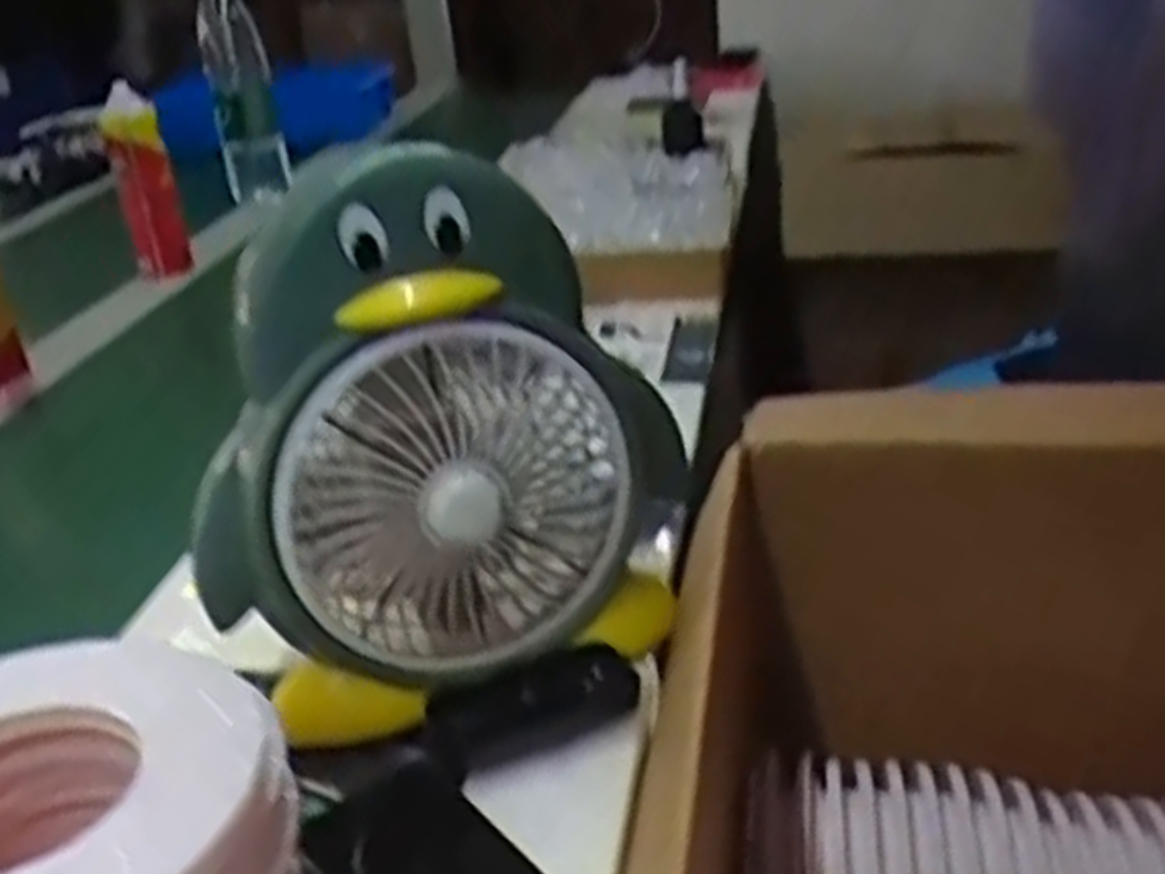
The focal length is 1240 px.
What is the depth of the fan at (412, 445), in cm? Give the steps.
Opposite edges: (400, 142), (400, 733)
Real size ≈ 31.3 cm
Size in the image = 733 − 142 = 591 px
Depth = focal length × real size ÷ size in the image = 1240 × 31.3 ÷ 591 = 65.7 cm
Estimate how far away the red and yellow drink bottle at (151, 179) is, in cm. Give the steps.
Opposite edges: (117, 80), (173, 276)
Real size ≈ 24.5 cm
Size in the image = √((173 − 117)² + (276 − 80)²) = 204 px
Depth = focal length × real size ÷ size in the image = 1240 × 24.5 ÷ 204 = 148.9 cm
